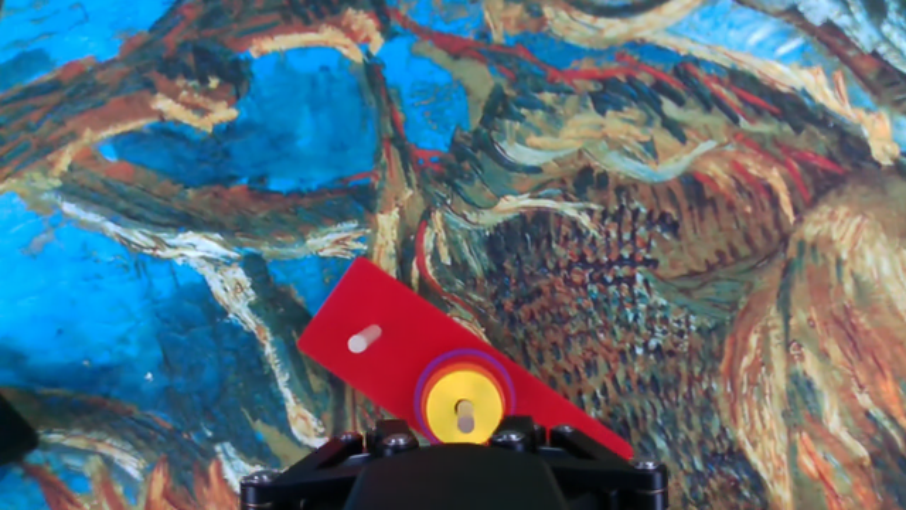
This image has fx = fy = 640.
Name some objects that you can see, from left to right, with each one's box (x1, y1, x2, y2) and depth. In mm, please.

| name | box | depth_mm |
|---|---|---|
| red peg board | [297, 258, 633, 459] | 343 |
| yellow ring | [425, 370, 504, 443] | 313 |

